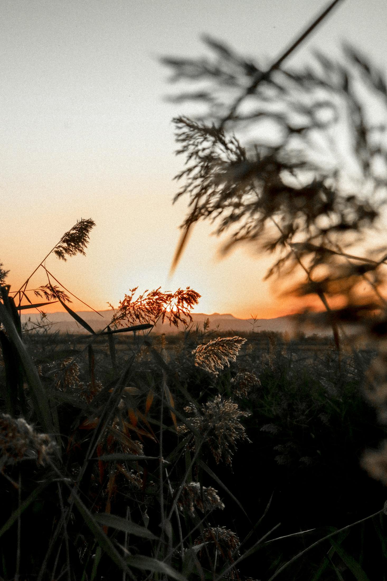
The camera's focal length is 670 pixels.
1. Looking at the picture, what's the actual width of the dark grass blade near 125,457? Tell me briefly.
Somewhere near 0.02m.
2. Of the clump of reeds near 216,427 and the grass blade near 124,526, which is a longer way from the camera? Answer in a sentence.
The clump of reeds is farther.
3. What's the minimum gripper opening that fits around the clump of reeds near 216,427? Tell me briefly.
Just about 0.21m.
